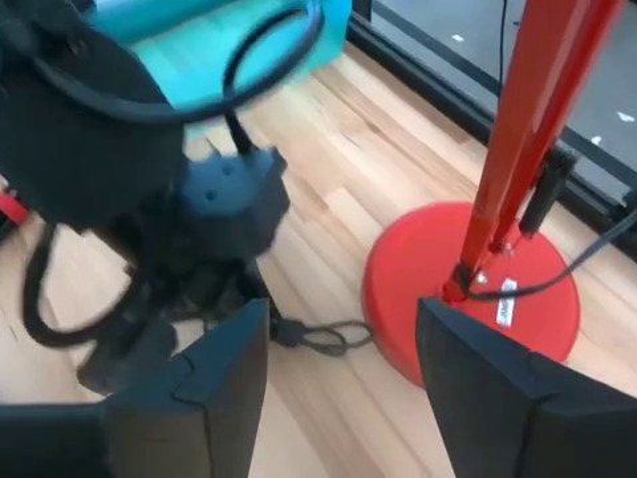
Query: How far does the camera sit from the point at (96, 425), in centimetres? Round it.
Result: Approximately 3 cm.
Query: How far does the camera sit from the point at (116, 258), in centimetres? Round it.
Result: Approximately 35 cm.
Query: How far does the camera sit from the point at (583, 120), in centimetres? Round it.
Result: Approximately 161 cm.
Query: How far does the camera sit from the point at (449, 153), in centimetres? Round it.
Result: Approximately 40 cm.
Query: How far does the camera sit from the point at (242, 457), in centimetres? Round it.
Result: Approximately 8 cm.
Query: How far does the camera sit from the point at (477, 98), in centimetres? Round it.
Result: Approximately 41 cm.
